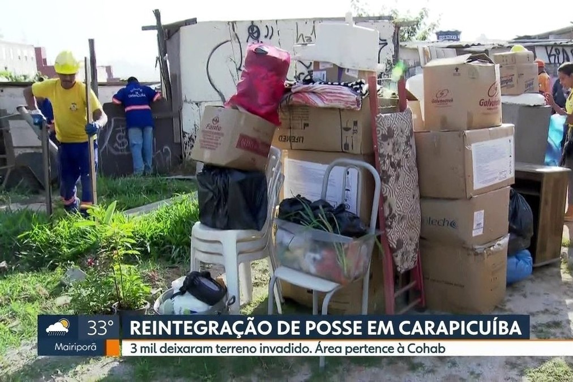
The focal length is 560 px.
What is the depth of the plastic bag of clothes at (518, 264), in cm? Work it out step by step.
Edge pixels: (519, 251), (519, 281)
Real span ≈ 23.2 cm
Apparent span = 281 − 251 = 30 px
Distance = focal length × real span ÷ apparent span = 560 × 23.2 ÷ 30 = 433.1 cm
